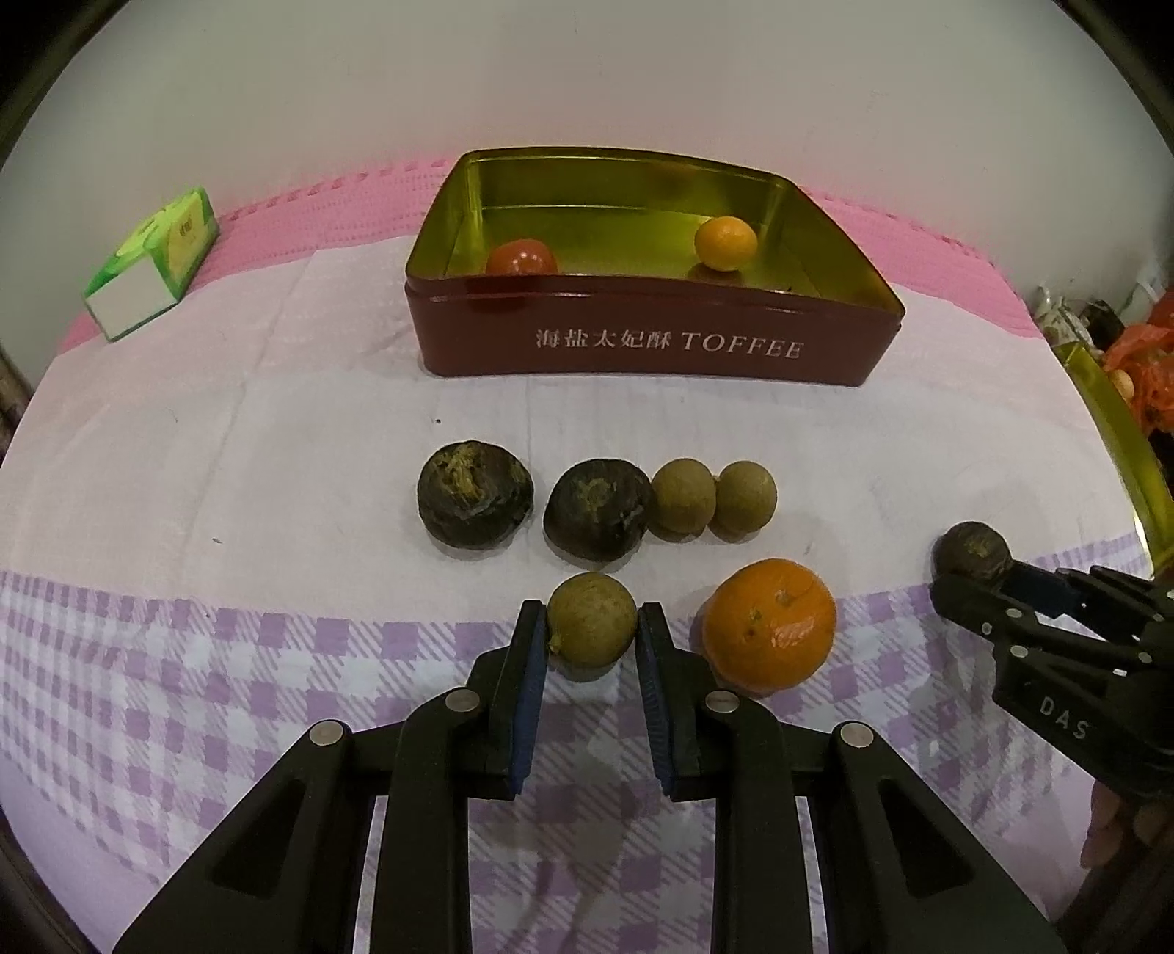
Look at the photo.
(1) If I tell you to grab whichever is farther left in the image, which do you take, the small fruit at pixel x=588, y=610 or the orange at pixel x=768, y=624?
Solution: the small fruit
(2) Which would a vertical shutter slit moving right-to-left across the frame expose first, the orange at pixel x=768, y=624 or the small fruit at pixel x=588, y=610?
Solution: the orange
